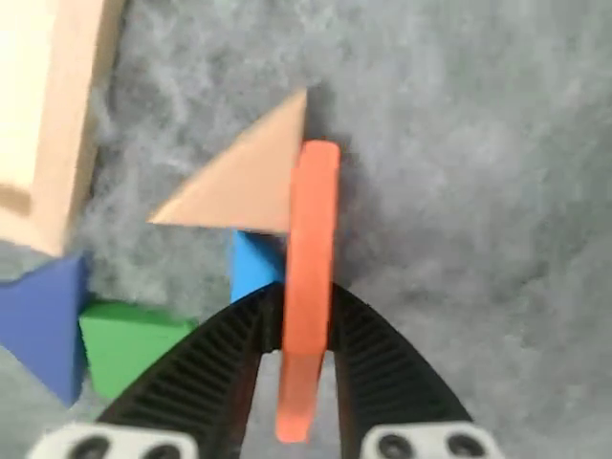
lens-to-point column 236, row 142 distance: 10.3 cm
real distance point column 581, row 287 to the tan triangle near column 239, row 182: 9.6 cm
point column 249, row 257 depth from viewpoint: 11.5 cm
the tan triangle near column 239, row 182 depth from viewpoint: 10.0 cm
